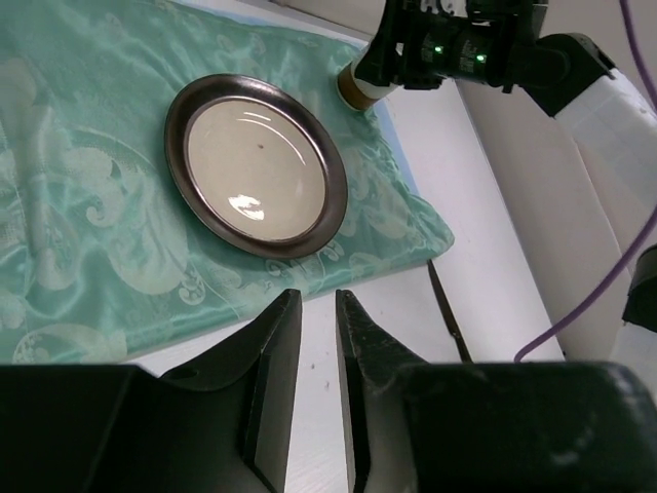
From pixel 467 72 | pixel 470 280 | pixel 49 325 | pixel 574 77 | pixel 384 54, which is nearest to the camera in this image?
pixel 49 325

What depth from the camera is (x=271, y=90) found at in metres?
0.47

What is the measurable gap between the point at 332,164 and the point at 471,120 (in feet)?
1.62

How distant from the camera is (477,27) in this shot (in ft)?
1.34

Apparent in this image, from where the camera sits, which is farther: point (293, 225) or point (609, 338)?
point (609, 338)

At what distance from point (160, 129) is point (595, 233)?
77.2 centimetres

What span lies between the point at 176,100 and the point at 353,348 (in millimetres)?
386

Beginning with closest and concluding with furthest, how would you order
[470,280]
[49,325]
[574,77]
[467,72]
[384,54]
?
[49,325] < [574,77] < [467,72] < [384,54] < [470,280]

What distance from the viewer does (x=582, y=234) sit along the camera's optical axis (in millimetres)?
776

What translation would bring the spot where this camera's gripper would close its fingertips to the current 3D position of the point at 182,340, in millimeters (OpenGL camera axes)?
(-126, -62, -205)

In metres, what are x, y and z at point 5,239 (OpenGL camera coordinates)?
(-0.245, 0.010, -0.298)

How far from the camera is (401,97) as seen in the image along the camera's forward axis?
0.71m

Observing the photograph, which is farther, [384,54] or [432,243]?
[432,243]

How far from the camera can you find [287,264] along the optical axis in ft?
1.45

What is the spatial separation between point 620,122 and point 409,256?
0.28 metres

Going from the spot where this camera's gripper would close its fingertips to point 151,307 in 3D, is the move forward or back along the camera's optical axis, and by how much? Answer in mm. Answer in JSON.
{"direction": "forward", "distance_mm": 192}

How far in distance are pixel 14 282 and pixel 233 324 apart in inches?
6.90

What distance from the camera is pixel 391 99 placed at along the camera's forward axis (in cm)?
69.0

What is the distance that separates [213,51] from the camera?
452 mm

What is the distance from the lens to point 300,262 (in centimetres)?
45.1

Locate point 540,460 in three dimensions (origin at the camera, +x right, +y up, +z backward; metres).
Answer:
(0.015, -0.015, -0.029)

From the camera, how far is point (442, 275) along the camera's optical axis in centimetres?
62.2

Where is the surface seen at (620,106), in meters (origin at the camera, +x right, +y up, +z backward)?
(0.260, 0.131, -0.357)

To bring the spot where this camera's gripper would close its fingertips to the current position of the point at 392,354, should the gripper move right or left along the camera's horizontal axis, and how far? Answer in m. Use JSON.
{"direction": "right", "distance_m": 0.019}

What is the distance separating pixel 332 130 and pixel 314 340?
277 millimetres

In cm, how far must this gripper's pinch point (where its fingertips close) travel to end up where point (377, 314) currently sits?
37.5

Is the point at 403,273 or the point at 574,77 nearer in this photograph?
the point at 574,77
